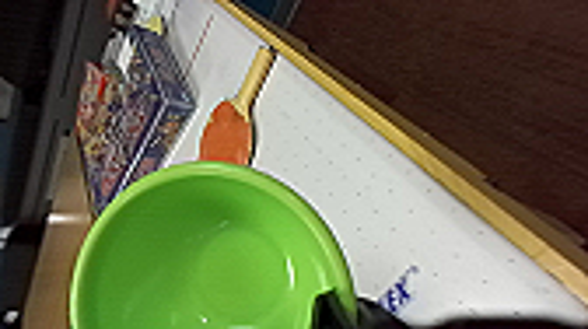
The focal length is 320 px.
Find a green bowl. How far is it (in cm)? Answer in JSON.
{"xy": [211, 253], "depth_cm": 17.6}
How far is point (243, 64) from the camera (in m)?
0.519
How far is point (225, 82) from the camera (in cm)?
55.1
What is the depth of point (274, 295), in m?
0.170
